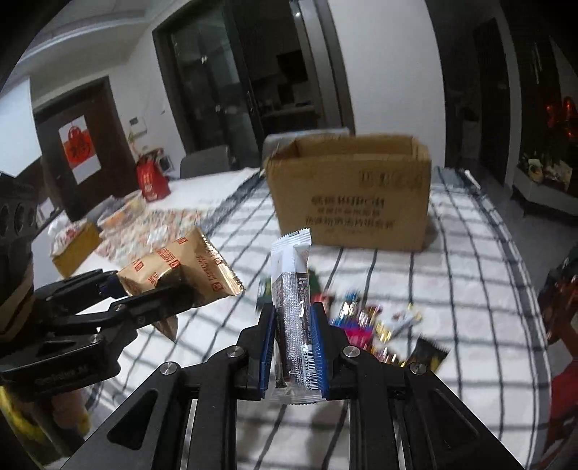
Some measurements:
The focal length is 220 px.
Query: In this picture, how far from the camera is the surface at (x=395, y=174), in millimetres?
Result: 244
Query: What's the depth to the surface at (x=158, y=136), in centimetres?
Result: 182.7
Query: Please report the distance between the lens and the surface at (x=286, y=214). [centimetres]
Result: 35.2
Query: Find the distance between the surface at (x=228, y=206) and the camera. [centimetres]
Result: 59.5
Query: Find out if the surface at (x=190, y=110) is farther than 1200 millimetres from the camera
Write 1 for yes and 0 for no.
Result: 1
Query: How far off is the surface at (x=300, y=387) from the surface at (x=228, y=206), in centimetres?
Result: 56.3
